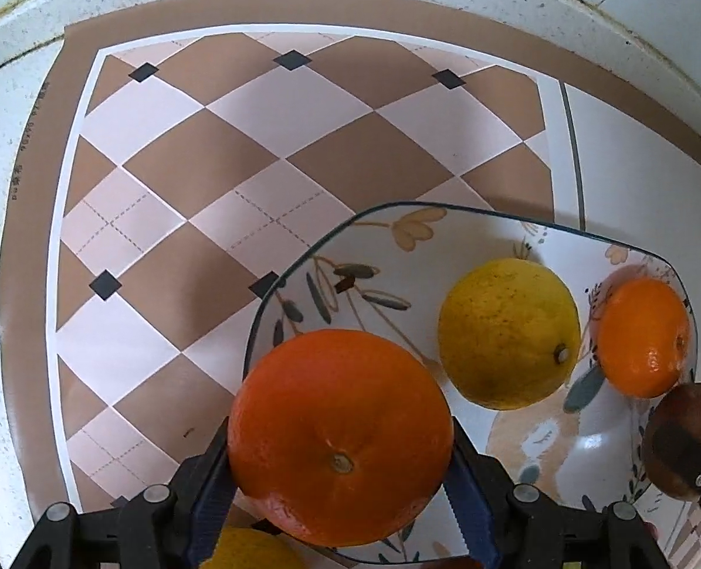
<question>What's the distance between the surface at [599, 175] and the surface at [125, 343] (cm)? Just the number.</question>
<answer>27.7</answer>
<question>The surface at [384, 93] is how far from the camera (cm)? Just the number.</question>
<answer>16.1</answer>
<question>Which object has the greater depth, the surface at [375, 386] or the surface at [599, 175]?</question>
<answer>surface at [599, 175]</answer>
